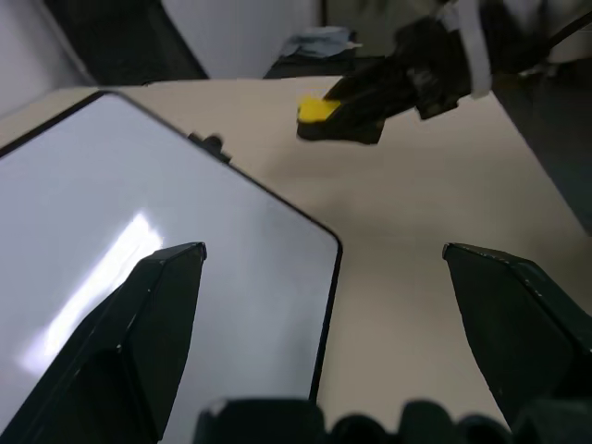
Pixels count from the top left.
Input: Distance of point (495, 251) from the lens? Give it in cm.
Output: 8.7 centimetres
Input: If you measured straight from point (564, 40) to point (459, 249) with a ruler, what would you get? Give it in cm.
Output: 19.3 centimetres
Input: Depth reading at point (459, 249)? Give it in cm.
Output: 9.9 centimetres
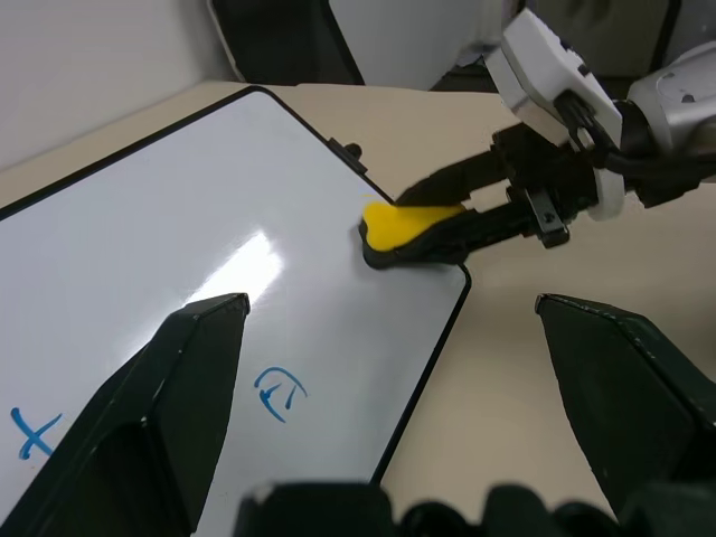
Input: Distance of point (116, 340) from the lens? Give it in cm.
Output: 18.5 centimetres
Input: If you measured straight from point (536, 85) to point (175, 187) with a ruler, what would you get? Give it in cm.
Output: 18.1 centimetres
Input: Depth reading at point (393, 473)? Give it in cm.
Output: 21.8 centimetres
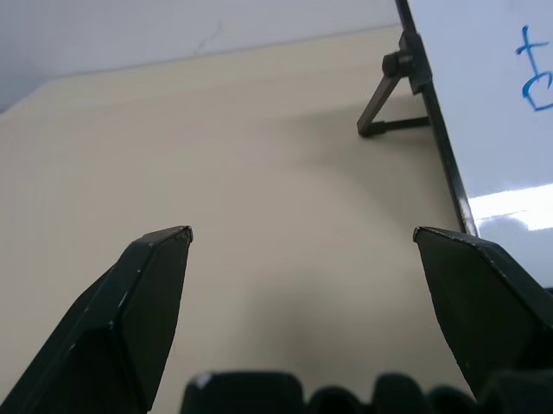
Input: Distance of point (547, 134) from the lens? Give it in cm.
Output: 16.6 centimetres
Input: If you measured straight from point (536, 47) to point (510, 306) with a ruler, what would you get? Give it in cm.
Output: 18.1 centimetres
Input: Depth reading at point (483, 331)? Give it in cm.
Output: 7.1 centimetres
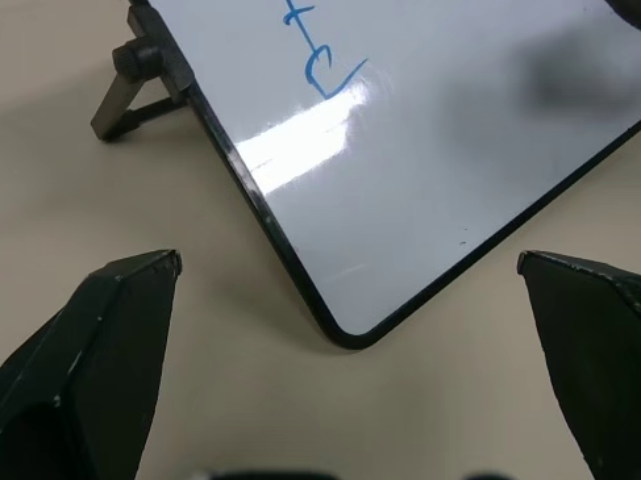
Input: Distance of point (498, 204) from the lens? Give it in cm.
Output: 21.0 centimetres
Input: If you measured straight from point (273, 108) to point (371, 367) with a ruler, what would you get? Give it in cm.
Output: 9.6 centimetres
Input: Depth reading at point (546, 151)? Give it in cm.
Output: 22.5 centimetres
